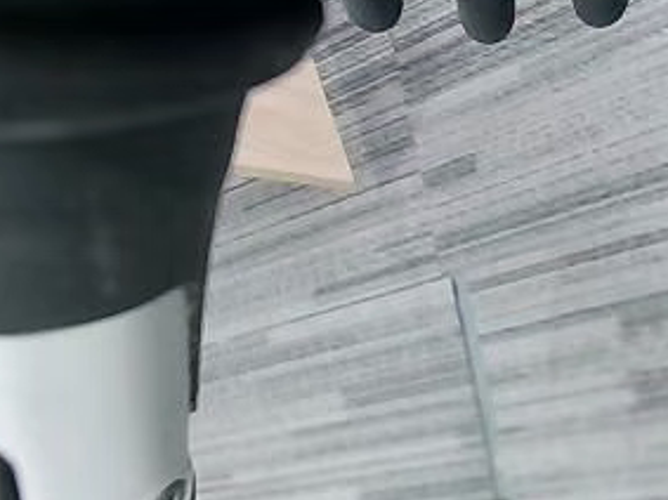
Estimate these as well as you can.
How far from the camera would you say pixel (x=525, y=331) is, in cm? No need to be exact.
71 centimeters

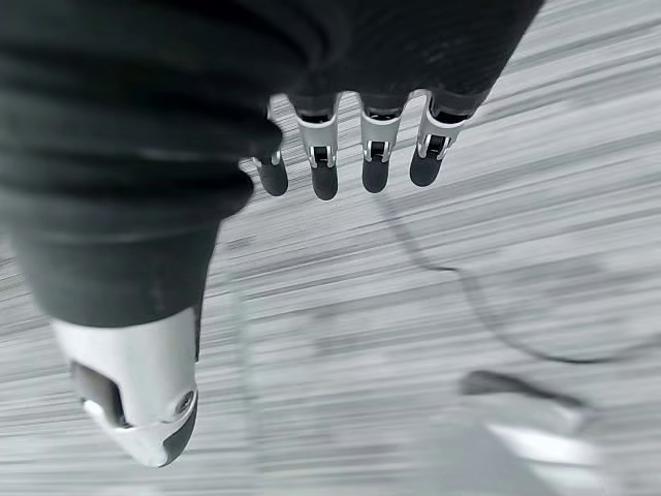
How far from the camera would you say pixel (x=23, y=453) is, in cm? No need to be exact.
78 centimeters

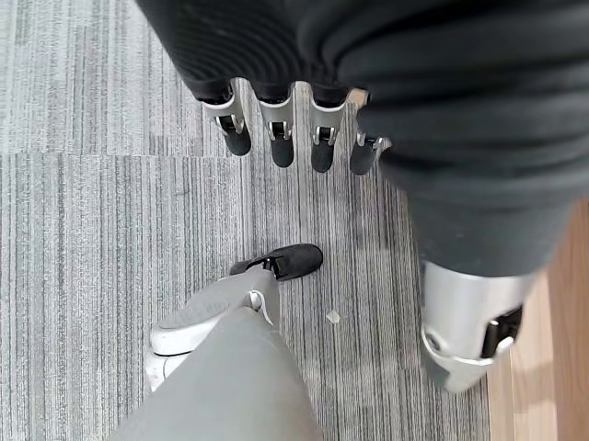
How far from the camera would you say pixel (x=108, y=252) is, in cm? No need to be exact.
55 centimeters

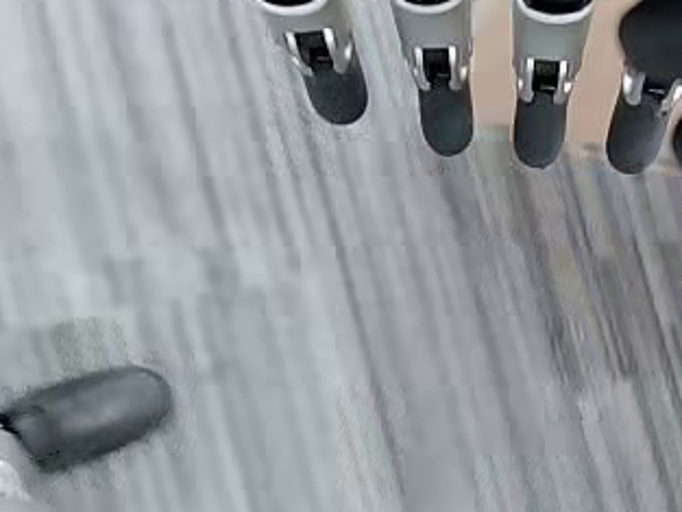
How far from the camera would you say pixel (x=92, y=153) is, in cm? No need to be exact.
65 centimeters

